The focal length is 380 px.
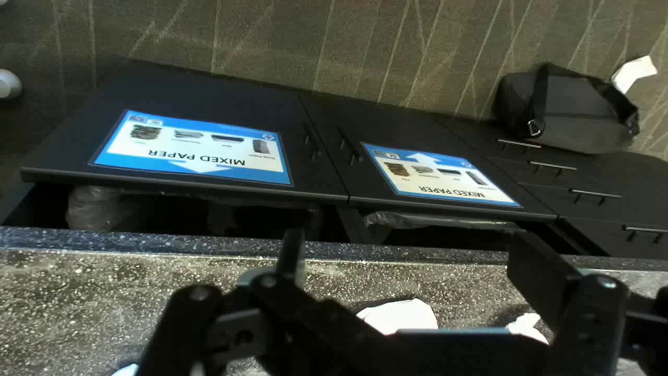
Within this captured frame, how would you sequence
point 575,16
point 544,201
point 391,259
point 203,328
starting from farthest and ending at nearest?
1. point 575,16
2. point 544,201
3. point 391,259
4. point 203,328

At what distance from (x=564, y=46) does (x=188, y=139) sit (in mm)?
1278

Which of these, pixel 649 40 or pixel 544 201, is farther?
pixel 649 40

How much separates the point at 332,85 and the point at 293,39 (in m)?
0.174

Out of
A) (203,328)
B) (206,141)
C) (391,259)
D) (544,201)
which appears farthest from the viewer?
(544,201)

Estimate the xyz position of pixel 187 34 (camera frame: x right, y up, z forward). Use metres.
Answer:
(-0.387, 0.409, 1.007)

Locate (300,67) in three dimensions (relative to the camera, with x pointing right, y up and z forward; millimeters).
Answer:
(-100, 357, 1113)

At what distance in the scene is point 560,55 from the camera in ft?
4.325

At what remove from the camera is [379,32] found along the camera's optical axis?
1111mm

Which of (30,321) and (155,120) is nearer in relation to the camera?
(30,321)

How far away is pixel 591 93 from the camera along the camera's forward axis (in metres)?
1.323

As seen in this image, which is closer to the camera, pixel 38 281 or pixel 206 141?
pixel 38 281

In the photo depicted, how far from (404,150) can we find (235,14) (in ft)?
1.883

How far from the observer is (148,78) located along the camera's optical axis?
3.074 ft

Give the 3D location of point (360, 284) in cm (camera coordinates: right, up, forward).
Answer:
(3.2, -11.9, 48.5)

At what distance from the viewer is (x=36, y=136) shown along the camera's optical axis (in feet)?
3.424

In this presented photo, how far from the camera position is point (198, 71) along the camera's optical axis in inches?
41.75

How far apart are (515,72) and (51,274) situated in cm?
137.3

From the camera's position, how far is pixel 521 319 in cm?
59.8

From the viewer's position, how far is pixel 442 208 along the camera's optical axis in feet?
2.207

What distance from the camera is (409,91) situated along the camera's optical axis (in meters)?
1.230

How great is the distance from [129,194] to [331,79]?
0.716m

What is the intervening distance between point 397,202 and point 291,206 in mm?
180
